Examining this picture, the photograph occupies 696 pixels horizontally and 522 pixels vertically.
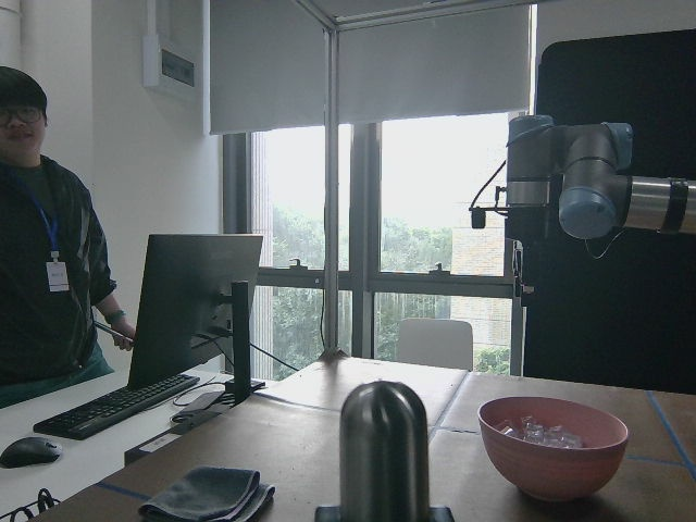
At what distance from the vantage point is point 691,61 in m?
2.011

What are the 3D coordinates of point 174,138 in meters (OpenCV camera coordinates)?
(-0.905, -0.653, 2.633)

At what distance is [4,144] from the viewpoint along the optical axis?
1.343m

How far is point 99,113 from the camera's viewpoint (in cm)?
218.5

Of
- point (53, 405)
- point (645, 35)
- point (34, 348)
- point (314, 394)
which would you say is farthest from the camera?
point (645, 35)

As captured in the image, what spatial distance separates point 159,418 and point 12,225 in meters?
0.671

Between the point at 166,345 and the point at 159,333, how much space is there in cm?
4.6

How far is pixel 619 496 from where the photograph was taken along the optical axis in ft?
2.252

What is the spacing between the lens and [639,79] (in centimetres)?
207.4

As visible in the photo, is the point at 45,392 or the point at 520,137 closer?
the point at 520,137

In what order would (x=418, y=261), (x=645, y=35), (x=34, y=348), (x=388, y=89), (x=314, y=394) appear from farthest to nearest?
(x=418, y=261) → (x=388, y=89) → (x=645, y=35) → (x=34, y=348) → (x=314, y=394)

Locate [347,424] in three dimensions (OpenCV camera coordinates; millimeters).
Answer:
(0, 47, 149)

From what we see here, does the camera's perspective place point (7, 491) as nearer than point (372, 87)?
Yes

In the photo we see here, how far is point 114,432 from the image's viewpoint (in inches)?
45.37

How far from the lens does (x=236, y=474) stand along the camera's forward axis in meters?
0.697

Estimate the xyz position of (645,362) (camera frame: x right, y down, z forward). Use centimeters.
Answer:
(120.5, 40.1, 204.9)

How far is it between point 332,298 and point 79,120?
4.912 ft

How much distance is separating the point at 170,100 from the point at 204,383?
1685 millimetres

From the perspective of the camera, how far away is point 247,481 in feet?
2.243

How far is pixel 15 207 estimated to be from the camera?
1386 millimetres

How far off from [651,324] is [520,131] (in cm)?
156.9

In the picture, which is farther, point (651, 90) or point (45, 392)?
point (651, 90)

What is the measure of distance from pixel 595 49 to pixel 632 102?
0.274 metres
